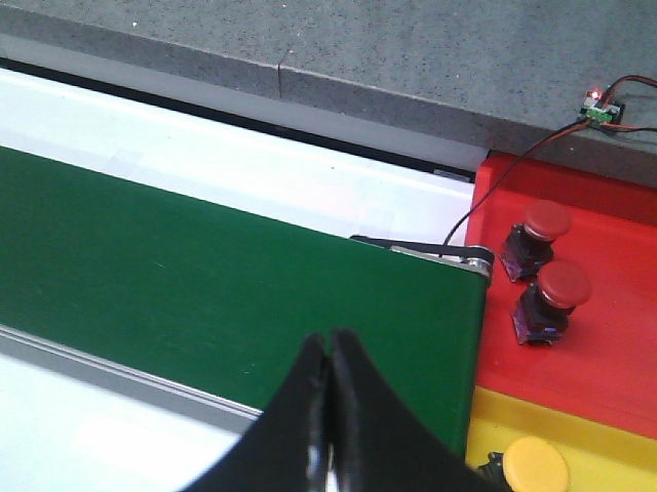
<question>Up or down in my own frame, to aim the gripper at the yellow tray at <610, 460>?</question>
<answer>down</answer>
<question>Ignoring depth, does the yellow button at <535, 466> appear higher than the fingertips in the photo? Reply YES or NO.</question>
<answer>NO</answer>
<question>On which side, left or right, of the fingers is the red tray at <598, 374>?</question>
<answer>right</answer>
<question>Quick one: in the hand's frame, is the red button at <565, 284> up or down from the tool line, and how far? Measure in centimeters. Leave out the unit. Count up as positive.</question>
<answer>-9.4</answer>
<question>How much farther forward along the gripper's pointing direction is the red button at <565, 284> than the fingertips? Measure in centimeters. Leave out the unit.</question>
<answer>23.9</answer>
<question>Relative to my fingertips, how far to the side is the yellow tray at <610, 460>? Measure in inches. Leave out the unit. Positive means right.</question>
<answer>8.0</answer>
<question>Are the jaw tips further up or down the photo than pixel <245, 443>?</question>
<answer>up</answer>
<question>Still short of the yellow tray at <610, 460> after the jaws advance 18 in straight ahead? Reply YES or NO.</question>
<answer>NO</answer>
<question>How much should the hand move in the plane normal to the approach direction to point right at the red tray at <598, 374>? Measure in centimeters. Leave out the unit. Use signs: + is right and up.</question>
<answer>[21.6, -17.9]</answer>
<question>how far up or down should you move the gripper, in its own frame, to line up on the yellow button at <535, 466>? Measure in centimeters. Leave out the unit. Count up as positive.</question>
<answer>-15.8</answer>
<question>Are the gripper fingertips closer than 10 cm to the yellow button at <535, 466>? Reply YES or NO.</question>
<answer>NO</answer>
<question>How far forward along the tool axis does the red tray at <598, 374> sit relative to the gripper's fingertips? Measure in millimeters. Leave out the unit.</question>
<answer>249</answer>
